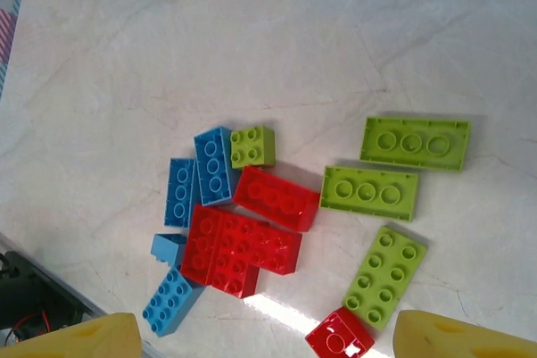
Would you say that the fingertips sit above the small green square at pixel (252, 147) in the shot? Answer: No.
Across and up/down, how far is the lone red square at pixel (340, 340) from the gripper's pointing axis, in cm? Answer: To line the gripper up with the lone red square at pixel (340, 340) in its own frame, it should move 5.1 cm right and 11.4 cm down.
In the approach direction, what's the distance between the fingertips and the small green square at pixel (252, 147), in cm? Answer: The small green square at pixel (252, 147) is 20.0 cm ahead.
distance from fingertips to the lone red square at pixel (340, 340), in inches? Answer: Something like 6.3 in.
